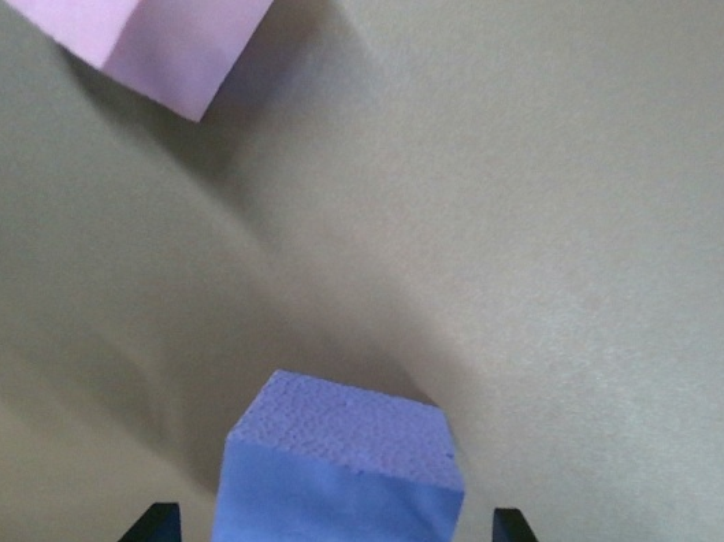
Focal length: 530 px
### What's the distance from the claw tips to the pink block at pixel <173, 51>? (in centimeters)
14.0 centimeters.

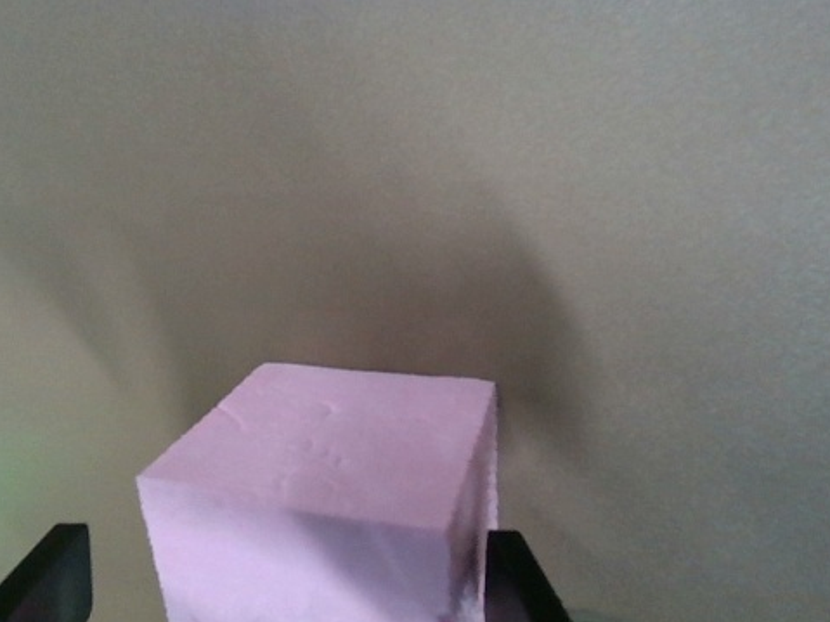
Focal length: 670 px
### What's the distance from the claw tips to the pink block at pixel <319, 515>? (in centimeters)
5.4 centimeters.

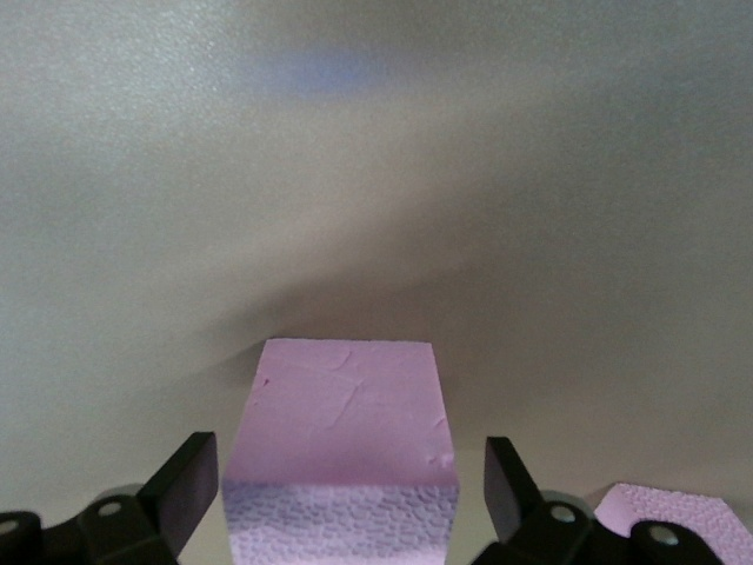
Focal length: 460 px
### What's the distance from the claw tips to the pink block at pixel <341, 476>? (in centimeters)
5.1 centimeters.

